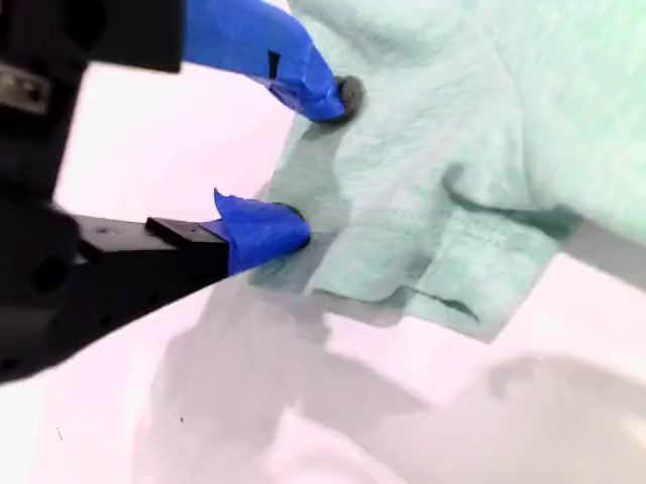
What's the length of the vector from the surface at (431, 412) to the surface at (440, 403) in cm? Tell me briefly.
About 0.4 cm.

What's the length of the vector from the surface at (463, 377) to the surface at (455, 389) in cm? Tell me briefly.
About 0.4 cm.

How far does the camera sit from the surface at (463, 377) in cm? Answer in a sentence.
The surface at (463, 377) sits about 10.4 cm away.

